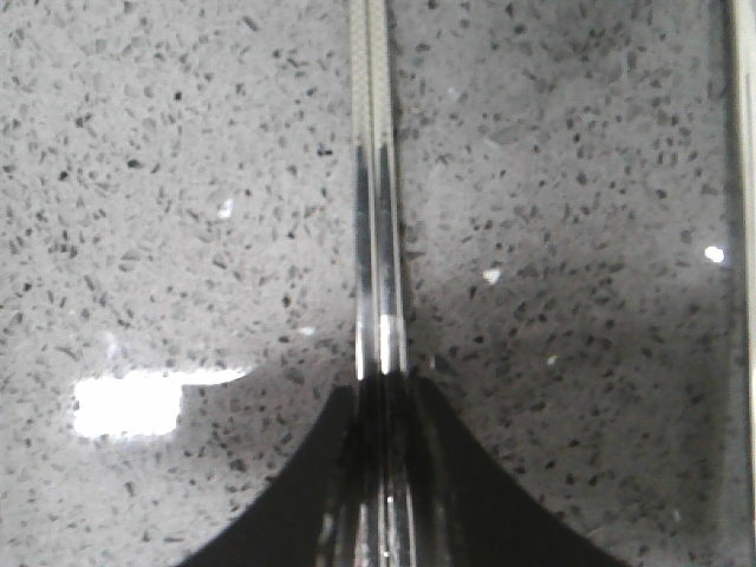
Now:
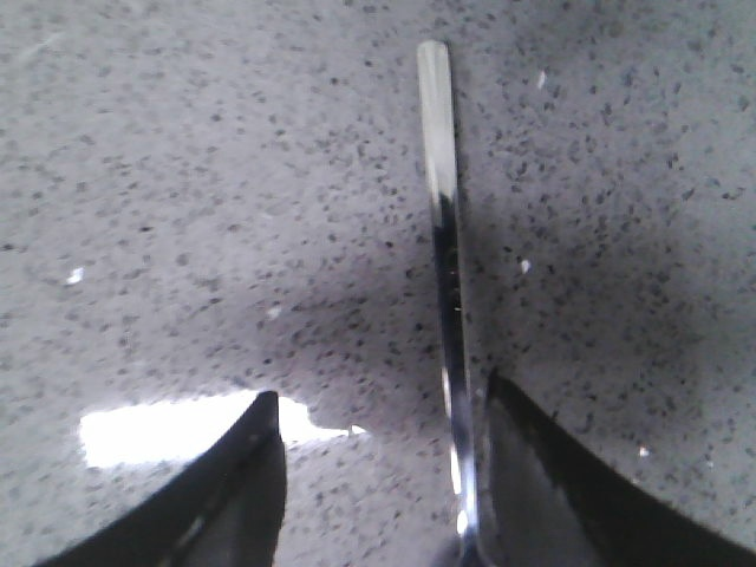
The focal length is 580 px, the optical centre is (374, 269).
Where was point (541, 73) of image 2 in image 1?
out of view
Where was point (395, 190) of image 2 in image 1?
[680, 118]
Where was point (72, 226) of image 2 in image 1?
[228, 140]
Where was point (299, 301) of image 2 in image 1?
[530, 263]
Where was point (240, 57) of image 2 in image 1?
out of view
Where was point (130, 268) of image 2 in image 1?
[302, 203]
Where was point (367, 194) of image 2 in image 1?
[641, 121]
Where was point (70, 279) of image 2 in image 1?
[220, 212]
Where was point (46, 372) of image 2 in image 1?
[179, 335]
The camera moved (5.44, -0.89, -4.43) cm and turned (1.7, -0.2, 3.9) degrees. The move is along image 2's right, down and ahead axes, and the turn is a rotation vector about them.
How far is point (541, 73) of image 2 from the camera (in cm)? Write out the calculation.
In image 1: out of view, so can't triangulate
Estimated depth ~ 16.1 cm
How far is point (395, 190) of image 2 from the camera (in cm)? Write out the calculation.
In image 1: (680, 118)
Lens distortion: small
With the camera's turn undone = (680, 118) rotated by (-1.7, 0.2, -3.9) degrees = (670, 116)
Disparity in x = 670 - 395 = 275 px
Pixels from centre = 670 - 374 = 296 px
Depth = (focal length * move right - pixels from centre * move ahead) / disparity = (580 * 5.44 - 296 * (-4.43)) / 275 = (3155.2 - (-1311.28)) / 275 = 4466.48 / 275 = 16.2 cm
